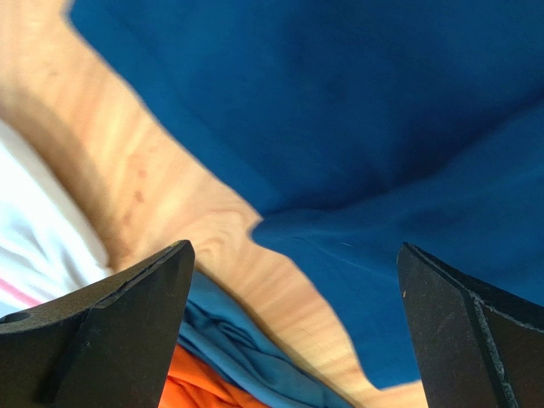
the point at 505,271 distance from lens (mm) = 158
the point at 258,72–the point at 383,55 distance (mm) = 61
camera distance difference the point at 13,108 vs the point at 366,100 (mm) = 147
the point at 258,72 camera depth (mm) = 178
